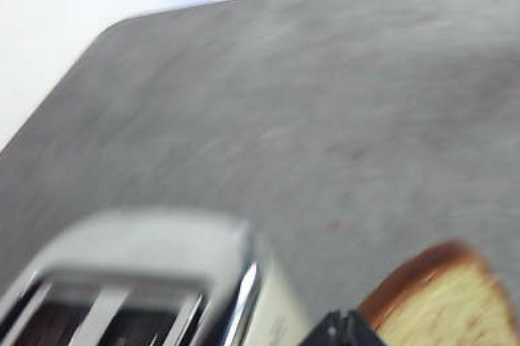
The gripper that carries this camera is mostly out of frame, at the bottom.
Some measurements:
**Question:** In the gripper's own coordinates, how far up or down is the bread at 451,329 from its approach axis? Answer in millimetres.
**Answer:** down by 104

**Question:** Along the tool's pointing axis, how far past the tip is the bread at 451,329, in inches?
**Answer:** 6.6

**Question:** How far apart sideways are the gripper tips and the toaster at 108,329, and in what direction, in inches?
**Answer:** left by 4.4

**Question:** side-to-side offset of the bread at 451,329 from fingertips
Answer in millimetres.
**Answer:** right by 60

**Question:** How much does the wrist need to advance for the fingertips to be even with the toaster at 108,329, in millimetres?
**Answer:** 136

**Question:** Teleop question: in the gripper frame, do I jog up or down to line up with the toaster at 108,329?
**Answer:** down

